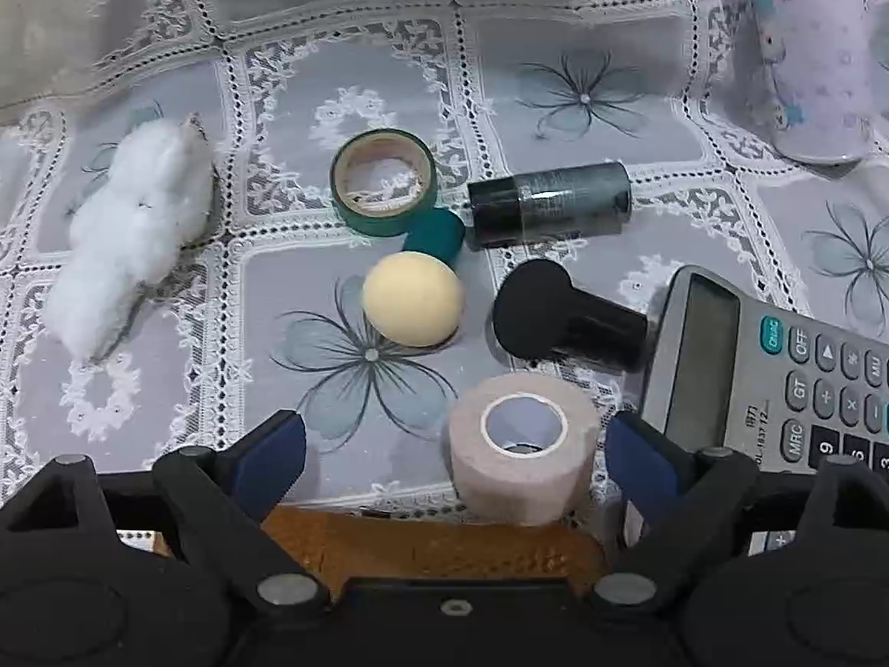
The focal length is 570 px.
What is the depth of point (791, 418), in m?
0.18
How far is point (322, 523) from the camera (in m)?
0.17
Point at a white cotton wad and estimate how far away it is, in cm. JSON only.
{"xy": [136, 240], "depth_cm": 20.8}
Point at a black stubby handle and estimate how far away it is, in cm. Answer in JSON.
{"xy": [562, 324], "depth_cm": 20.2}
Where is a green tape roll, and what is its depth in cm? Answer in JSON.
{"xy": [383, 182], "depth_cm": 26.3}
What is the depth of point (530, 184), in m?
0.23
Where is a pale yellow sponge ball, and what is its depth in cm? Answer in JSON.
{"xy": [412, 299], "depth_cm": 19.8}
